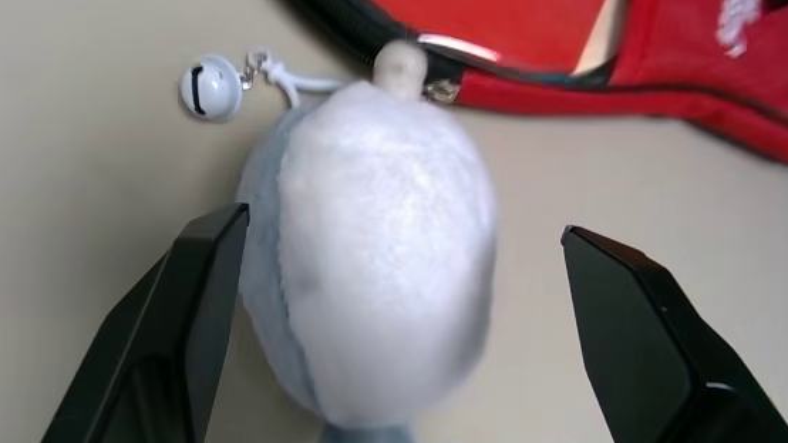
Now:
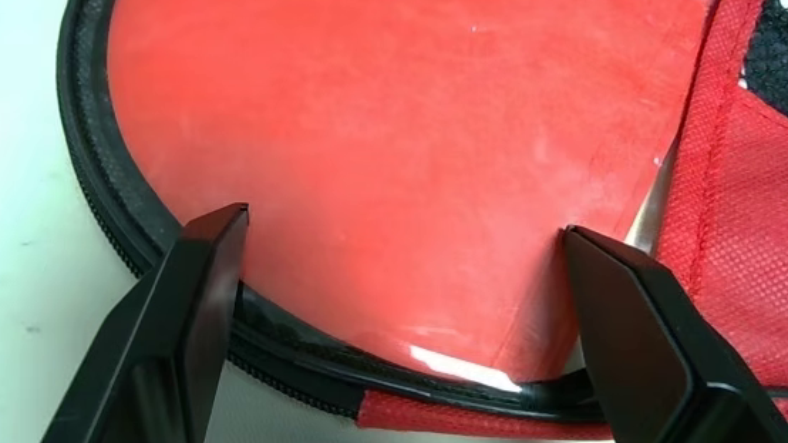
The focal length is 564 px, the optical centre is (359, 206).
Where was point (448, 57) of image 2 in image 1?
out of view
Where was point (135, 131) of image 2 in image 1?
out of view
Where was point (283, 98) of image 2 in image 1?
out of view
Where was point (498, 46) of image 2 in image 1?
out of view
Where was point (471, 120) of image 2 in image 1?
out of view
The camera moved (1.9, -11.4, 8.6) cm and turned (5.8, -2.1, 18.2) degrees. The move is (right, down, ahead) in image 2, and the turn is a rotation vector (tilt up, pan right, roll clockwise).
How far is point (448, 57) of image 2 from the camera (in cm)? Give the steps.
In image 1: out of view, so can't triangulate
Depth ≈ 15.2 cm
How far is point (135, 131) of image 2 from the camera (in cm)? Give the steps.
In image 1: out of view, so can't triangulate
Depth ≈ 13.9 cm
